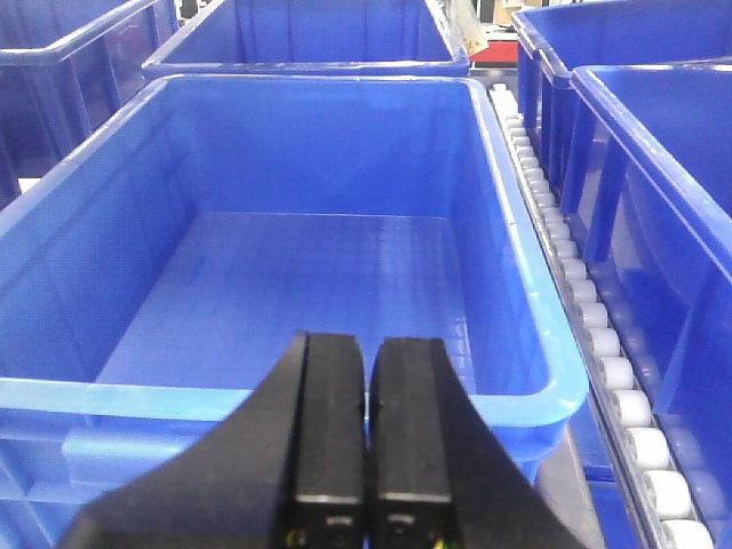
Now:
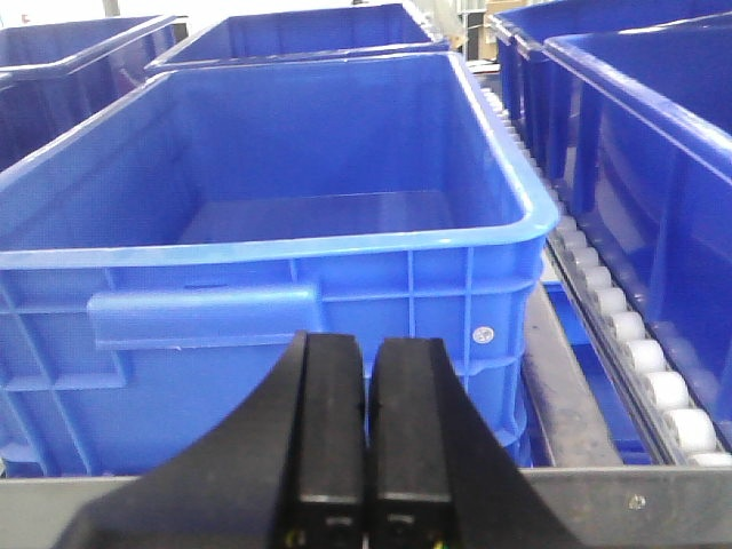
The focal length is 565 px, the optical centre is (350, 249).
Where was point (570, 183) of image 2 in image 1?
[585, 222]
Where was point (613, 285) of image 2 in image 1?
[621, 353]
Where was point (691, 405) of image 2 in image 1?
[692, 515]
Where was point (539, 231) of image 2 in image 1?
[566, 411]
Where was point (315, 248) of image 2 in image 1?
hidden
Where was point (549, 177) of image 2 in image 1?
[562, 211]
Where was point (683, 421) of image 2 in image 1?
[682, 536]
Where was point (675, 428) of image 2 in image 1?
[673, 541]
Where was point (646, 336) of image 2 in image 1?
[652, 425]
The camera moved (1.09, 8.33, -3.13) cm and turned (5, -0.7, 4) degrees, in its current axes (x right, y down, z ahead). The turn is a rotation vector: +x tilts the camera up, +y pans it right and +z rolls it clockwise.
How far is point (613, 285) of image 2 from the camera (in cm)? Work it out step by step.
Same point in image 1: (621, 353)
Lens distortion: small
Without the rotation = (621, 353) rotated by (-5, 0.7, -4) degrees = (643, 386)
Shift in y = 386 - 285 = 101 px
Pixels from centre = 386 - 249 = 137 px
Depth = (focal length * move down - pixels from centre * move ahead) / shift = (565 * 8.33 - 137 * (-3.13)) / 101 = (4706.45 - (-428.81)) / 101 = 5135.26 / 101 = 50.8 cm
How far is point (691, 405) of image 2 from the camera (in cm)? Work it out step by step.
Same point in image 1: (692, 515)
Lens distortion: small
Without the rotation = (692, 515) rotated by (-5, 0.7, -4) degrees = (738, 554)
Shift in y = 554 - 405 = 149 px
Pixels from centre = 554 - 249 = 305 px
Depth = (focal length * move down - pixels from centre * move ahead) / shift = (565 * 8.33 - 305 * (-3.13)) / 149 = (4706.45 - (-954.65)) / 149 = 5661.1 / 149 = 38.0 cm
